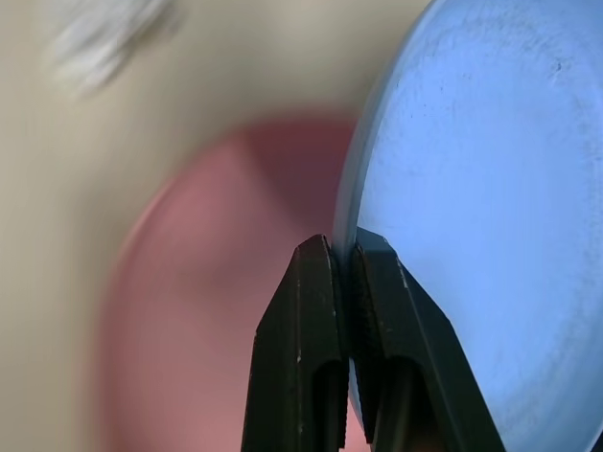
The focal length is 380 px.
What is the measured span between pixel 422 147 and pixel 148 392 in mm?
136

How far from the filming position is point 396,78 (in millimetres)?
102

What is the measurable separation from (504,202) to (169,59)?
0.15m

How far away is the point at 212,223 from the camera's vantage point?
160mm

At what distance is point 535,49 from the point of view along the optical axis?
14.5 centimetres

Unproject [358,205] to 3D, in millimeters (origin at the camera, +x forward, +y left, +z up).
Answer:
(87, -13, 5)

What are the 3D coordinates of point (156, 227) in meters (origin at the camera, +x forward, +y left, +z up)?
(0.155, 0.059, -0.001)

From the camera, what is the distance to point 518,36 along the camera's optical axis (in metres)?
0.14

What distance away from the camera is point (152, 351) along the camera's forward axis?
148mm

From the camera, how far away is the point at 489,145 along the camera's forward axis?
0.456ft

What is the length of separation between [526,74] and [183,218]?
0.478 feet

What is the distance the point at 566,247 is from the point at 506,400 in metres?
0.07

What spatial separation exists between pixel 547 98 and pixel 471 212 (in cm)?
6.4

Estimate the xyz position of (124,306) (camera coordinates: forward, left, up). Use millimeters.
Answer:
(146, 69, -32)

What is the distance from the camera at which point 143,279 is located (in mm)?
149

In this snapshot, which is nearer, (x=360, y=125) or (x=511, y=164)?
(x=360, y=125)

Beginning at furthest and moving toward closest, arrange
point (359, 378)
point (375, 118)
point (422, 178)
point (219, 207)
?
point (219, 207) → point (422, 178) → point (375, 118) → point (359, 378)

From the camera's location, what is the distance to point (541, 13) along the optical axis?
0.464 ft

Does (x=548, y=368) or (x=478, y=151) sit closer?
(x=478, y=151)

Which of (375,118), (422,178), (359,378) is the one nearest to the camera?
(359,378)

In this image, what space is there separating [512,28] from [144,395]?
0.19m

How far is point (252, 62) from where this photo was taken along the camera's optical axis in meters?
0.19
